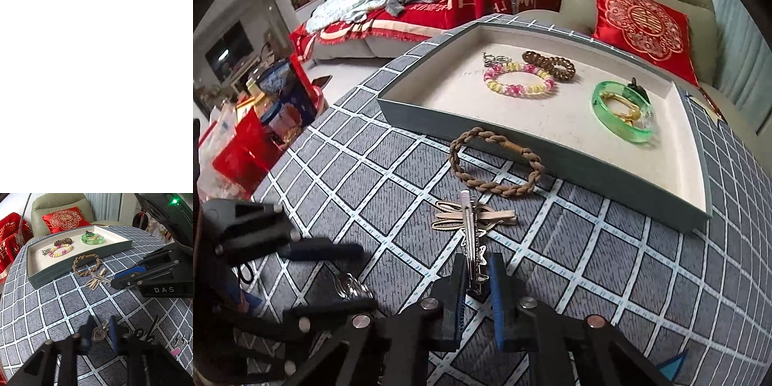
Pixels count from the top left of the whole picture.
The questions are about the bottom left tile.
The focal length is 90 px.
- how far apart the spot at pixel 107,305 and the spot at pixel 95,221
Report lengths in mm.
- Around 1123 mm
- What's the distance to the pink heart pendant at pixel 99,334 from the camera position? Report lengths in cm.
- Around 11.3 cm
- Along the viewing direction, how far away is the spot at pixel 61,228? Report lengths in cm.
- Around 64.4 cm
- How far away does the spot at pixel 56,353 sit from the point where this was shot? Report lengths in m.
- Around 0.061 m
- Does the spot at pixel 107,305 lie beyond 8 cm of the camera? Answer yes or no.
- Yes
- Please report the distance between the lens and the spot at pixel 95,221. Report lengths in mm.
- Around 885 mm
